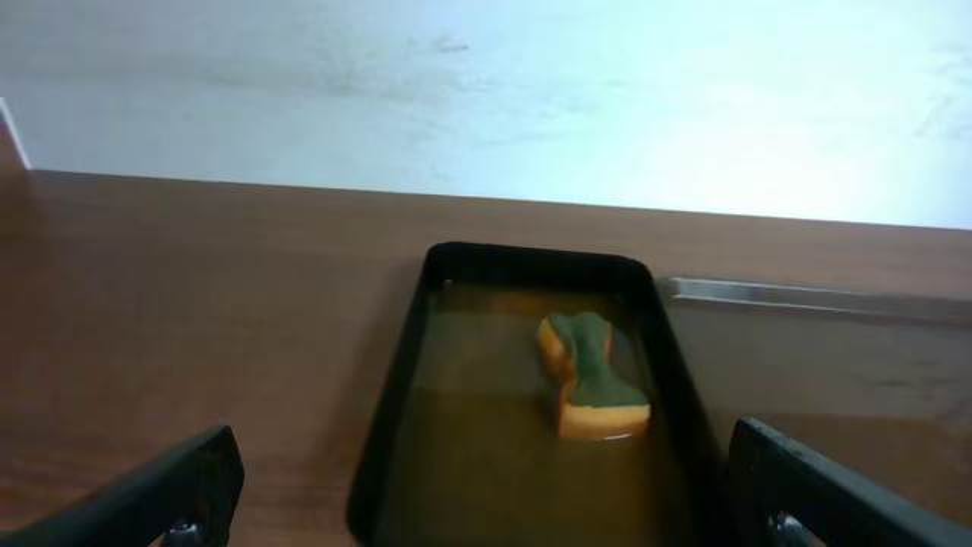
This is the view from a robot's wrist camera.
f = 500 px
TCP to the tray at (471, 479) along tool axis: 5.2 in.
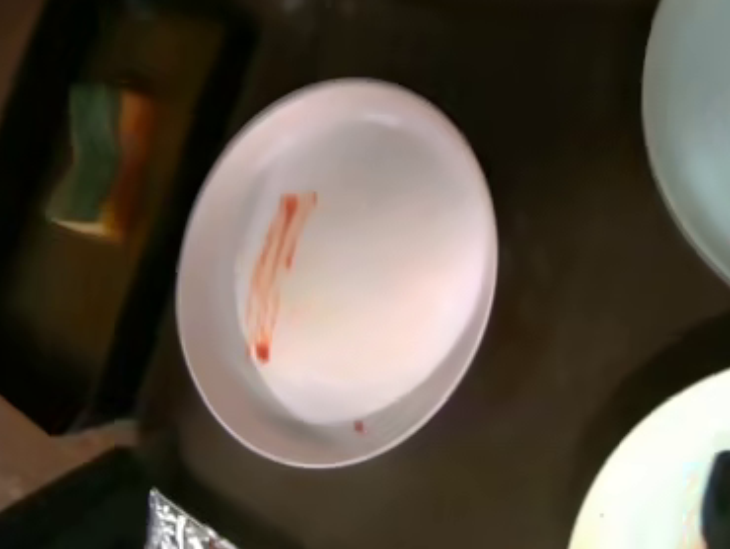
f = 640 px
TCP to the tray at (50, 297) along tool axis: 12.3 in.
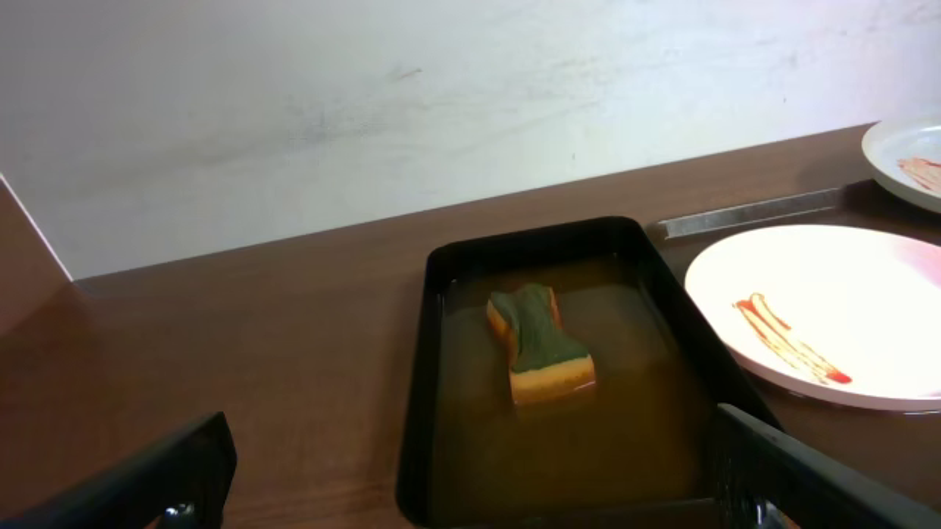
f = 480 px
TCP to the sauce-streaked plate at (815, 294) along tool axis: 9.2 in.
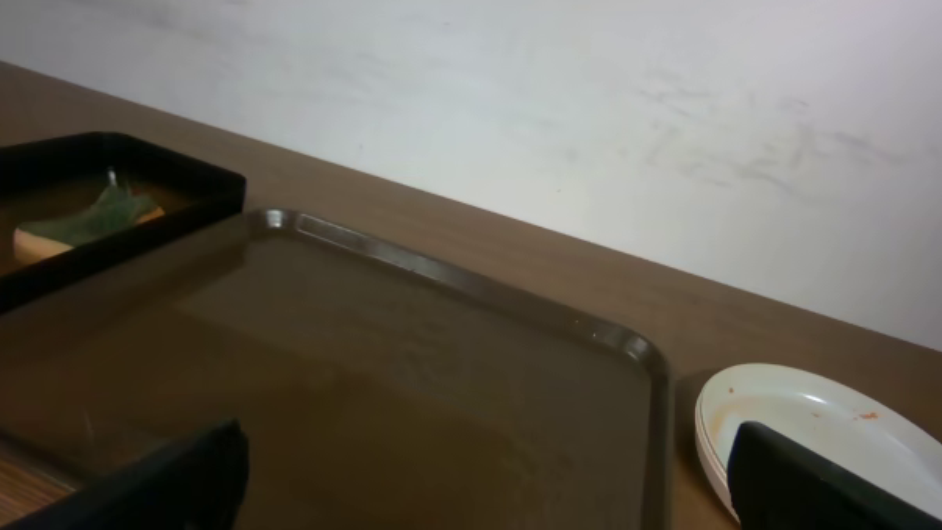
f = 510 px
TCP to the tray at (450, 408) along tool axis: 7.8 in.
